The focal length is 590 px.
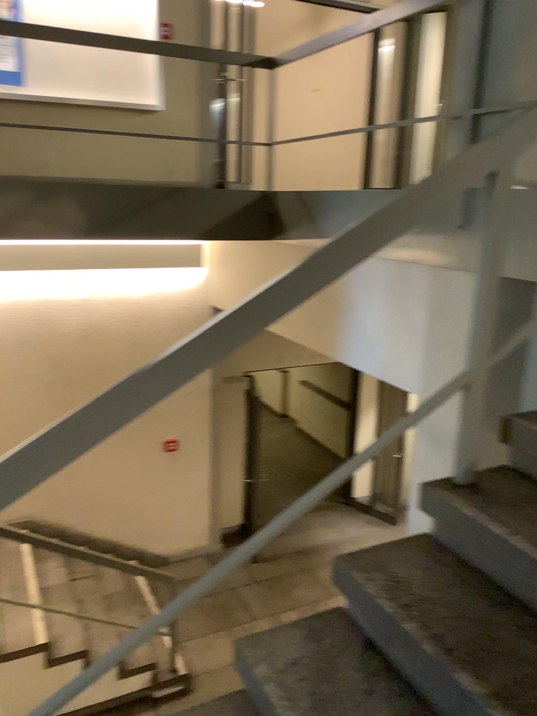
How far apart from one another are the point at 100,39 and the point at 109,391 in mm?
3261

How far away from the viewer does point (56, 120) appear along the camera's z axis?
367 centimetres

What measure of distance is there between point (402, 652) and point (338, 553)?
34cm

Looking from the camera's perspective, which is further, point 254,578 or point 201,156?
point 201,156

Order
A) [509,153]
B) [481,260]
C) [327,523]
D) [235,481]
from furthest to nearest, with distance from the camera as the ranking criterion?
[481,260]
[327,523]
[509,153]
[235,481]

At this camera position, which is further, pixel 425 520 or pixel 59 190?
pixel 59 190

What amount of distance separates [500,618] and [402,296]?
2.27 metres

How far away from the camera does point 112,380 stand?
120cm

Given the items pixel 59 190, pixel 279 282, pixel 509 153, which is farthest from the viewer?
pixel 59 190

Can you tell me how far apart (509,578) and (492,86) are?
204 centimetres

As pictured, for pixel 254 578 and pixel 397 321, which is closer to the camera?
pixel 254 578

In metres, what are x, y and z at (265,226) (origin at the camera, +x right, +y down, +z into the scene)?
(-0.01, -0.89, 4.26)

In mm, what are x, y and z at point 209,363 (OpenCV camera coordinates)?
(-121, 28, 1252)

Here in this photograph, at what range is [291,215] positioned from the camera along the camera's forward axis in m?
4.03

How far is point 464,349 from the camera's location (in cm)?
300

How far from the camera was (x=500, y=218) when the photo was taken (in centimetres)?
254

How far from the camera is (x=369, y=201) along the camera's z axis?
322cm

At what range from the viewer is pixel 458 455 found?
2.77m

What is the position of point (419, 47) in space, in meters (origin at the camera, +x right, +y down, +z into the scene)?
(0.70, -1.40, 2.75)

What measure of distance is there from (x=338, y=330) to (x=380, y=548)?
2722 millimetres

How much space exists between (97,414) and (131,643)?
1.90ft

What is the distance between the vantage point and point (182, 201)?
4152mm

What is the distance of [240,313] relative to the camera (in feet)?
4.16
